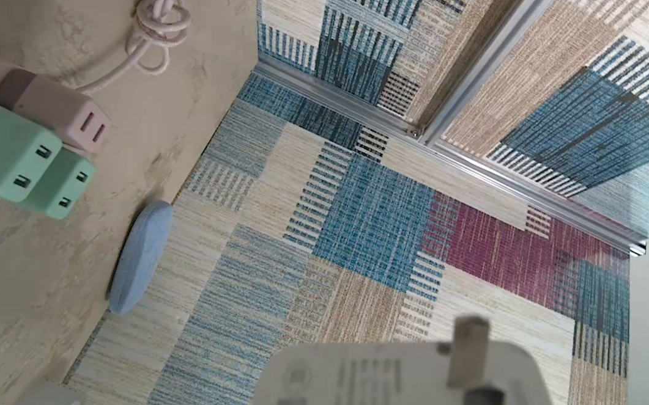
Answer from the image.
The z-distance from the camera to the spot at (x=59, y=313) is 555 millimeters.
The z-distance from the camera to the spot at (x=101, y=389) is 703 millimeters.
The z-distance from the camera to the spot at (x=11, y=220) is 401 millimeters.
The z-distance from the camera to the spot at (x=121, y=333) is 725 millimeters.
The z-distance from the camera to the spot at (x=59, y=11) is 336 millimeters.
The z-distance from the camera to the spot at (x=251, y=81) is 868 millimeters.
